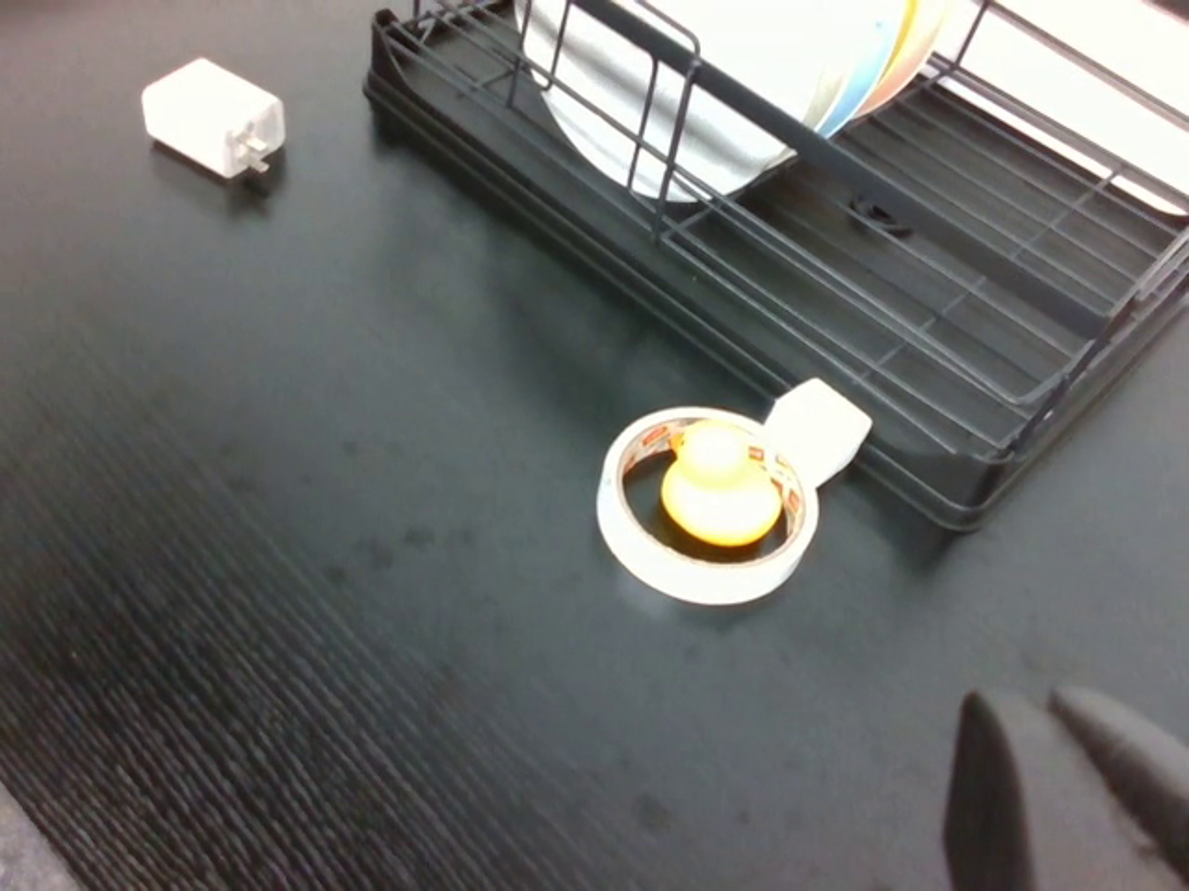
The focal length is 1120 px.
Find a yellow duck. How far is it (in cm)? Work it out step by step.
Position in the image: (719, 487)
Opposite edges: (720, 420), (720, 546)
Apparent size = 546 - 420 = 126 px
True size ≈ 5.4 cm
Depth = focal length × true size / apparent size = 1120 × 5.4 / 126 = 48.0 cm
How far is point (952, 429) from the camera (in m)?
0.542
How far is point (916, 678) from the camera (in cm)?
46.2
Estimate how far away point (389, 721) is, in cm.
41.3
